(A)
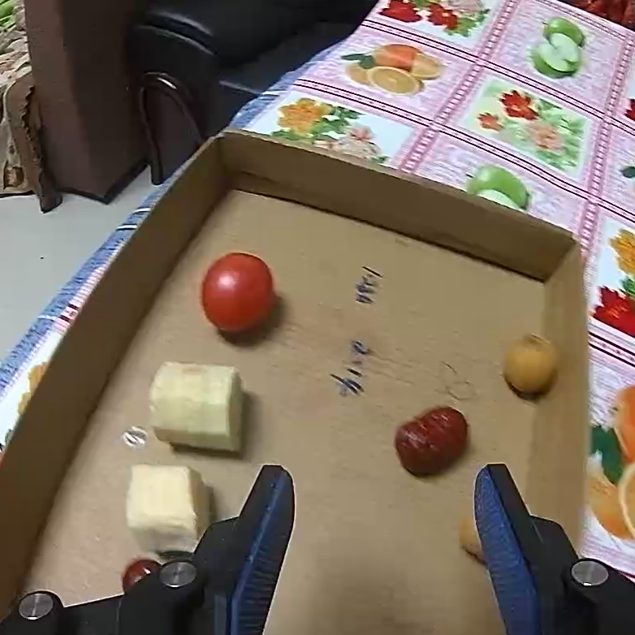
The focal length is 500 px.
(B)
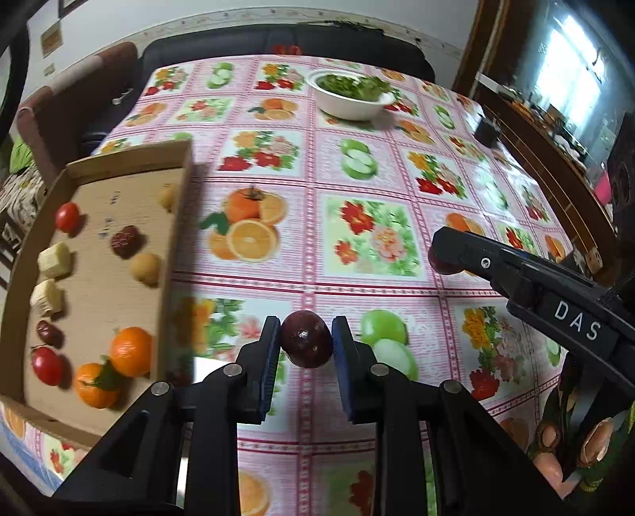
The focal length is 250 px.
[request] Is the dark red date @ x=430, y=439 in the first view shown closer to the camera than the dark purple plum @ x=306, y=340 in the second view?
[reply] no
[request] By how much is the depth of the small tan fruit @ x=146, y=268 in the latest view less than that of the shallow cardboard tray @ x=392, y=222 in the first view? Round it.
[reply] 11 cm
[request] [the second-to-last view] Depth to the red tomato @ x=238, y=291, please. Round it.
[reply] 21 cm
